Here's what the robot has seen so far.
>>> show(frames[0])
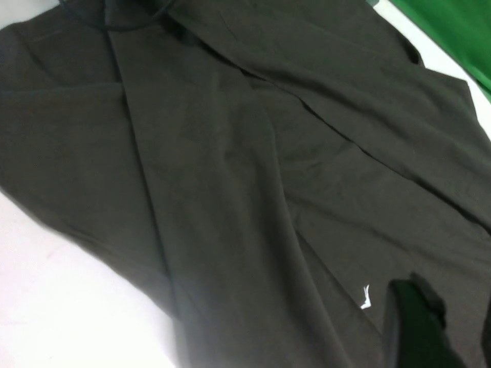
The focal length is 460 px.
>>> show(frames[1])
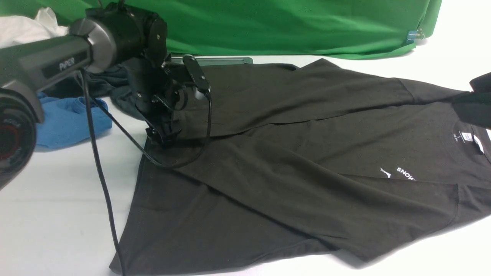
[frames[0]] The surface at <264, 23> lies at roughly 23 inches from the camera.
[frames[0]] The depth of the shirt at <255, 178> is 19 inches.
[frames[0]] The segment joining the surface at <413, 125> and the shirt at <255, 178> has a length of 9 inches.
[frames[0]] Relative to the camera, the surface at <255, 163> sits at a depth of 19 inches.
